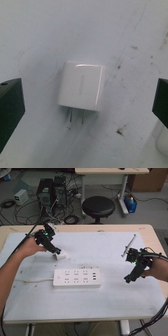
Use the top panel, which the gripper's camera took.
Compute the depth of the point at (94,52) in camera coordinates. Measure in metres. 0.191 m
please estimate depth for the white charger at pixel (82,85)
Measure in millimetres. 156 mm
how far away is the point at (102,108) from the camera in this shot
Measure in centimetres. 18.0 cm
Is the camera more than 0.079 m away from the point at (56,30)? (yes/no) Yes
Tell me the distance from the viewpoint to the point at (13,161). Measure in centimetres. 17.0 cm
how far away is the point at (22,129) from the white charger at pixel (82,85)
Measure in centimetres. 9.1 cm
